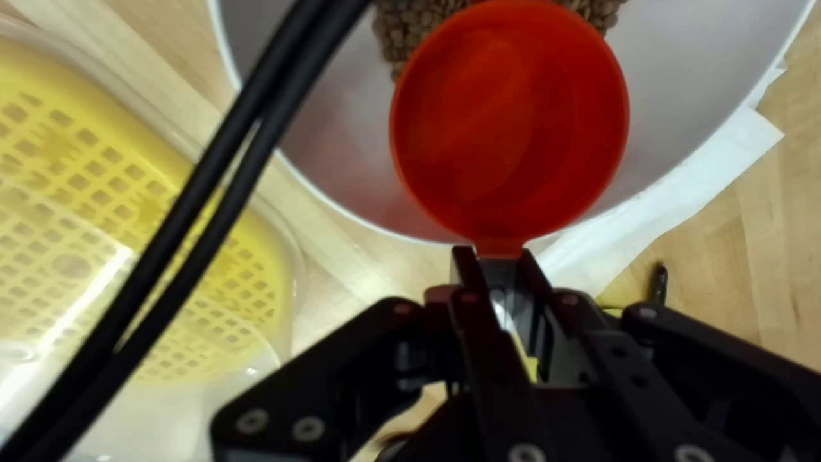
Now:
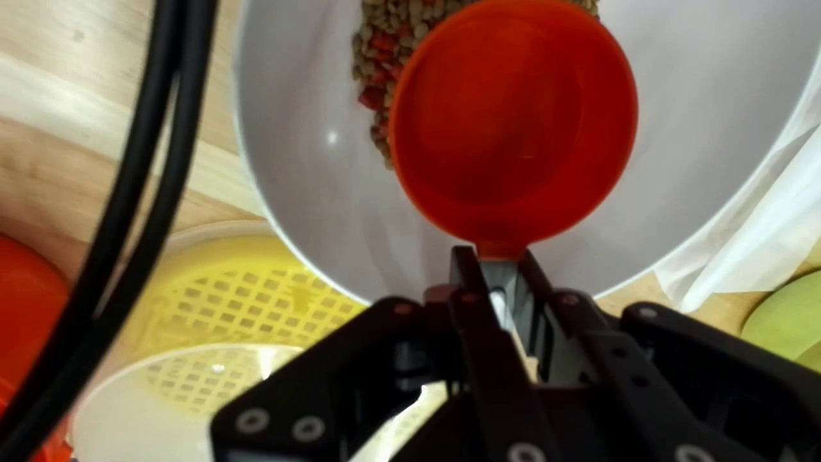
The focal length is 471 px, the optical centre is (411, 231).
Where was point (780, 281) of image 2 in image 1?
hidden
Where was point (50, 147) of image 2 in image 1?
out of view
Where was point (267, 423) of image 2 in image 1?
on the gripper
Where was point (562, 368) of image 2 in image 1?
on the gripper
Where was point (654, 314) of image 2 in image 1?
on the gripper
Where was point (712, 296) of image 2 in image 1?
hidden
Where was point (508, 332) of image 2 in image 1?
on the gripper
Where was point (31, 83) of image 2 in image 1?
out of view
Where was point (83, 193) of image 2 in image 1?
out of view
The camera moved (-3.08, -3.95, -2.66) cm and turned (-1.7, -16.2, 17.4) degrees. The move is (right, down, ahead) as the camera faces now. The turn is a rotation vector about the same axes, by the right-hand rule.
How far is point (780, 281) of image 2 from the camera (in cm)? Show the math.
Same point in image 1: hidden, so can't triangulate
Depth ≈ 32.6 cm
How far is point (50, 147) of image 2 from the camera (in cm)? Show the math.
Same point in image 1: out of view, so can't triangulate
Depth ≈ 19.9 cm
